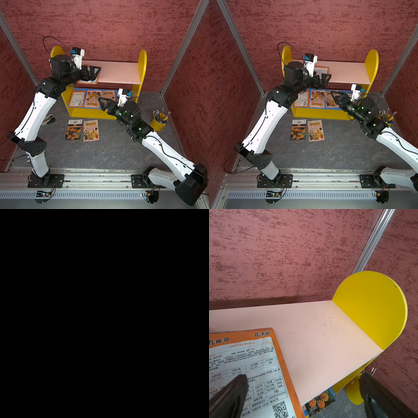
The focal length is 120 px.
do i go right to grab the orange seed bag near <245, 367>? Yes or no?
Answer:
no
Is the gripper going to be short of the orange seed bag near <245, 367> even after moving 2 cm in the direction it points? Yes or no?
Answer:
yes
